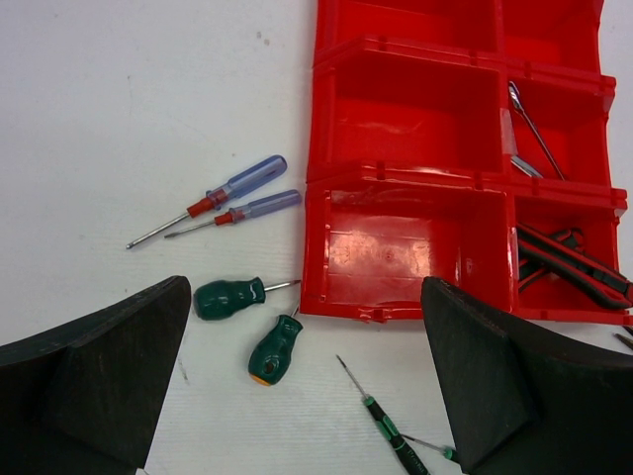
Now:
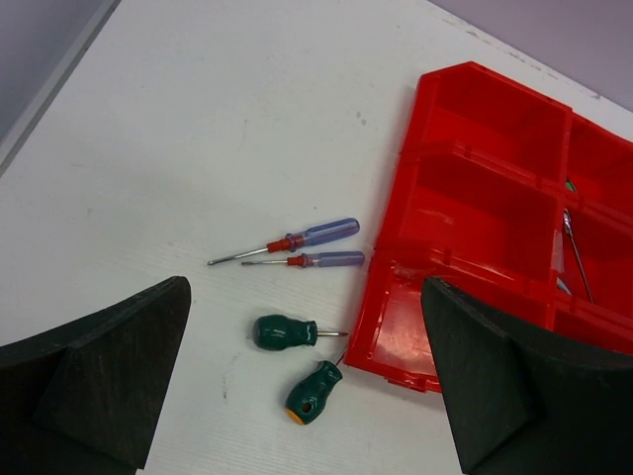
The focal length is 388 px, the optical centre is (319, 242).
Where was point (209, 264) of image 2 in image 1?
[130, 247]
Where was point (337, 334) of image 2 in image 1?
[288, 284]
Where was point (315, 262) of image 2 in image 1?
[245, 214]
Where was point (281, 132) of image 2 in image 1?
[173, 78]
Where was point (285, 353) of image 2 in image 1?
[236, 318]
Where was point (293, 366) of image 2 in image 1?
[249, 329]
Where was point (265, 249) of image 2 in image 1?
[186, 215]
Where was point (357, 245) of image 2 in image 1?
[289, 184]
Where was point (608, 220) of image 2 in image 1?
[562, 81]
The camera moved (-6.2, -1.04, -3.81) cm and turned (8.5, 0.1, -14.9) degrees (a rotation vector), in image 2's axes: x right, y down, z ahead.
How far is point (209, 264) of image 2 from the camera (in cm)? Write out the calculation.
Same point in image 1: (130, 247)
Lens distortion: small
With the camera's turn undone = (130, 247) rotated by (-8.5, -0.1, 14.9) degrees = (126, 255)
Disparity in x = 126 - 209 = -83 px
Pixels from centre = 126 - 319 = -193 px
Depth = (focal length · move right - pixels from centre · move ahead) / disparity = (388 · (-6.2) - (-193) · (-3.81)) / (-83) = (-2405.6 - 735.33) / (-83) = -3140.93 / (-83) = 37.8 cm
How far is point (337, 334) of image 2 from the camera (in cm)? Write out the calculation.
Same point in image 1: (288, 284)
Lens distortion: small
With the camera's turn undone = (288, 284) rotated by (-8.5, -0.1, 14.9) degrees = (269, 333)
Disparity in x = 269 - 337 = -68 px
Pixels from centre = 269 - 319 = -50 px
Depth = (focal length · move right - pixels from centre · move ahead) / disparity = (388 · (-6.2) - (-50) · (-3.81)) / (-68) = (-2405.6 - 190.5) / (-68) = -2596.1 / (-68) = 38.2 cm
